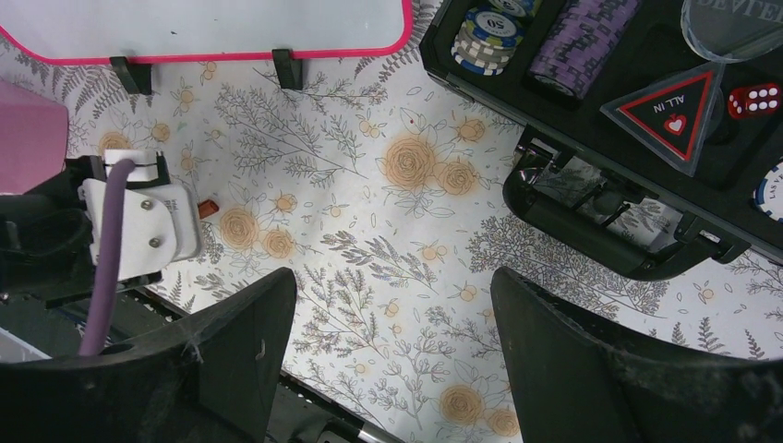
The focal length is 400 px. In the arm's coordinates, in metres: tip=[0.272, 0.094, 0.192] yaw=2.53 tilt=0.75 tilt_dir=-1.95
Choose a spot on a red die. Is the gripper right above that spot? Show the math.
Red die: at (754, 101)
Spot straight below the gripper: (442, 213)
Gap right in the picture ≈ 0.185 m
Gap up in the picture ≈ 0.077 m
Picture right, in the arm's axes = (cos(yaw), sin(yaw)) = (cos(2.53), sin(2.53)) = (-0.819, 0.574)
Picture up, in the arm's axes = (-sin(yaw), cos(yaw)) = (-0.574, -0.819)
Move = gap right × picture right + gap up × picture up = 0.185 × (-0.819, 0.574) + 0.077 × (-0.574, -0.819) = (-0.196, 0.043) m
Target = tip + move = (0.272, 0.094) + (-0.196, 0.043) = (0.076, 0.137) m
Length of the move = √((-0.196)² + 0.043²) = 0.201 m
Lined up (within 0.02 m)? 0.201 ≥ 0.02, so no
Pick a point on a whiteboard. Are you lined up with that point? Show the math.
Whiteboard: at (66, 31)
Spot straight below the gripper: (442, 213)
Gap right in the picture ≈ -0.305 m
Gap up in the picture ≈ 0.150 m
Picture right, in the arm's axes = (cos(yaw), sin(yaw)) = (cos(2.53), sin(2.53)) = (-0.819, 0.574)
Picture up, in the arm's axes = (-sin(yaw), cos(yaw)) = (-0.574, -0.819)
Move = gap right × picture right + gap up × picture up = -0.305 × (-0.819, 0.574) + 0.150 × (-0.574, -0.819) = (0.164, -0.298) m
Target = tip + move = (0.272, 0.094) + (0.164, -0.298) = (0.436, -0.204) m
Length of the move = √(0.164² + (-0.298)²) = 0.340 m
Lined up (within 0.02 m)? 0.340 ≥ 0.02, so no
